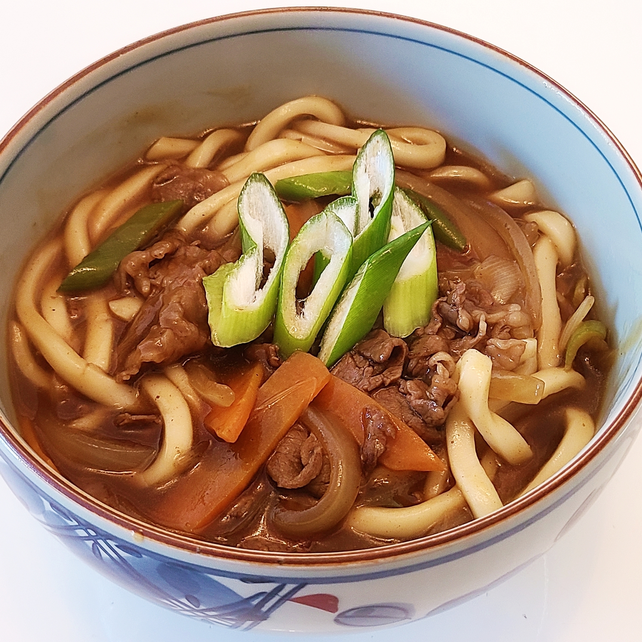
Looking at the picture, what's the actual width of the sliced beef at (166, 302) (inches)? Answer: About 0.8 in.
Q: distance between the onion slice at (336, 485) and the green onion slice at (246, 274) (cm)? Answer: It's about 5.2 cm.
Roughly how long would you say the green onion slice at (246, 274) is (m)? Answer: Estimated 0.037 m.
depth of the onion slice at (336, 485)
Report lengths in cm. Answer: The depth is 22.5 cm.
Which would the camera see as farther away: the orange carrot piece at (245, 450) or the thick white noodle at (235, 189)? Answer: That's the thick white noodle.
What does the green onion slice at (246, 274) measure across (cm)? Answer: 1.3 cm wide.
